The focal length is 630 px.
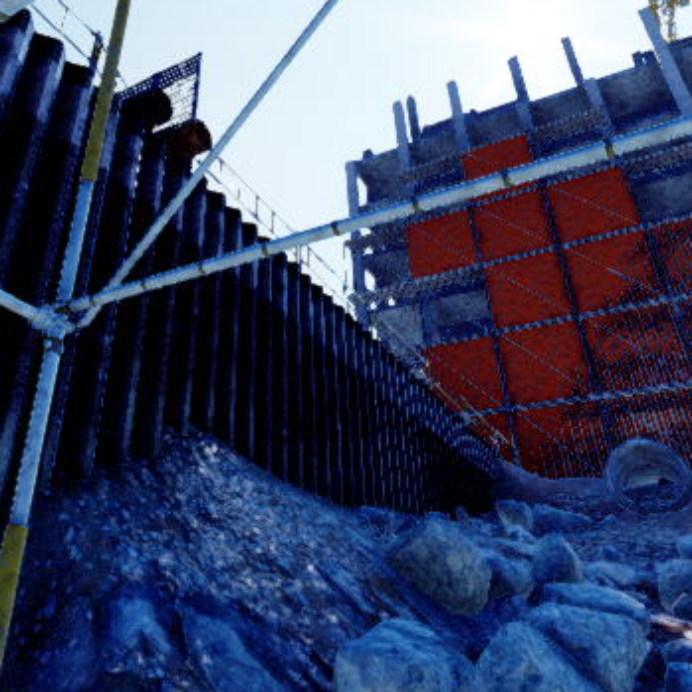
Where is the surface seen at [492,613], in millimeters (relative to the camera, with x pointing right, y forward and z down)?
(1830, 9514, 3415)

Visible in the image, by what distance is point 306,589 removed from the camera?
6.49 m

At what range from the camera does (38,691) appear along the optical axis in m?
4.23

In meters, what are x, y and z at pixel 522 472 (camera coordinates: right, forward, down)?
(5.91, 24.37, 4.12)

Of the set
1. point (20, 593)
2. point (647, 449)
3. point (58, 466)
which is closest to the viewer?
point (20, 593)

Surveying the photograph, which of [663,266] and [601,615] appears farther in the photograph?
[663,266]

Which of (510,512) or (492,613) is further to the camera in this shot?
(510,512)

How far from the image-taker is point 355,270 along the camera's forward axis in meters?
41.7

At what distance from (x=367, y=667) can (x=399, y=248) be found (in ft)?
125

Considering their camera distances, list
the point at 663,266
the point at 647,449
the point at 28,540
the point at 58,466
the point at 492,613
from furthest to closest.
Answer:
the point at 663,266
the point at 647,449
the point at 492,613
the point at 58,466
the point at 28,540

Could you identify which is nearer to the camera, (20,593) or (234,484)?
(20,593)

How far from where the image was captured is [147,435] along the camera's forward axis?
7.14 m

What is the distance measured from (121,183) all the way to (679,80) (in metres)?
39.0

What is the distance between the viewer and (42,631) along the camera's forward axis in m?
4.62

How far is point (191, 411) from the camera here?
812 cm

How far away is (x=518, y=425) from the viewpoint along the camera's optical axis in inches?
1285

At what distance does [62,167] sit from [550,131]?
3660 centimetres

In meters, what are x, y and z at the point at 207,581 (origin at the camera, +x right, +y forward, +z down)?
(-1.23, 5.68, 1.95)

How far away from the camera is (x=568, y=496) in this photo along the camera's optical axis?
904 inches

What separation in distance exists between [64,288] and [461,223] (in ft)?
117

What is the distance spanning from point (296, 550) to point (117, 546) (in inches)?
85.1

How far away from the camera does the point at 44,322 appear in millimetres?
3108

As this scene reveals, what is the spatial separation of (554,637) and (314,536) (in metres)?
2.59
